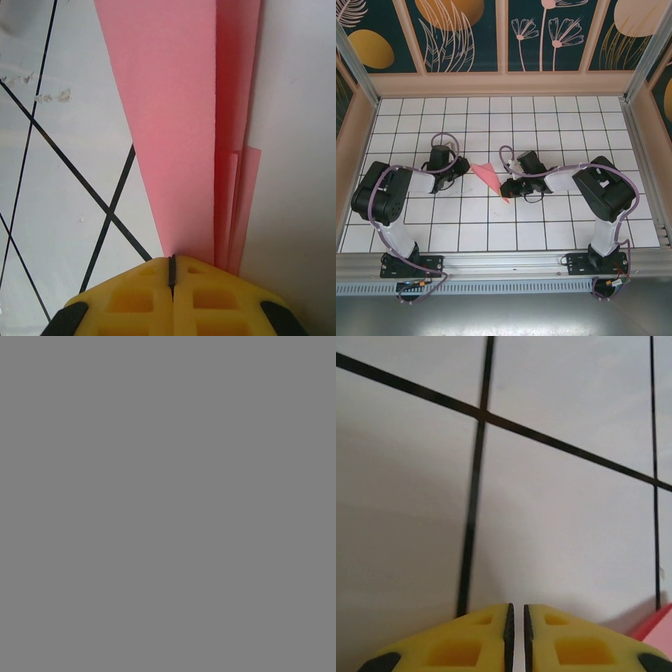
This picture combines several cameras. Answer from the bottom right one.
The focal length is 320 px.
(1) Let me know the depth of the paper near (666, 638). Use cm. Number only.
Solution: 14.1
(2) In the wrist camera's image, what's the vertical gap between the paper near (666, 638) and the gripper's pointing direction? Use cm. Number only. Positive means down.
Solution: 4.4
(3) How far is the paper near (666, 638) displaced sideways from the gripper fingers? Use cm. Number only. Count right as positive.
Solution: 6.6
